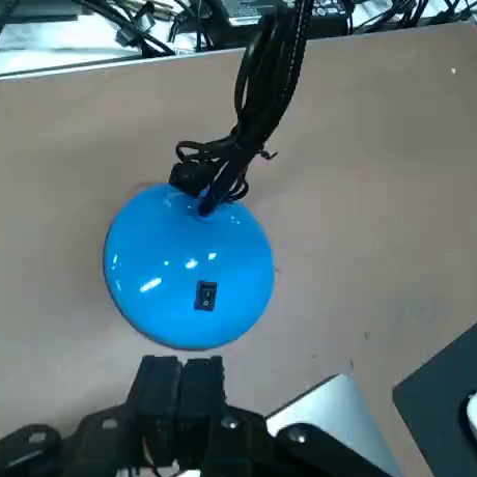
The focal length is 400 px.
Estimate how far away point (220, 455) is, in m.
0.088
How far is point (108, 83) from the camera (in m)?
0.360
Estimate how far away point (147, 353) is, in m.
0.291
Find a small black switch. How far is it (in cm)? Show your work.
Pixel: (205, 296)
Edges: (204, 309), (207, 282)
Span in the image = √((207 − 204)² + (309 − 282)²) = 27 px
Real span ≈ 1.9 cm
Depth = focal length × real span ÷ span in the image = 400 × 1.9 ÷ 27 = 28.1 cm
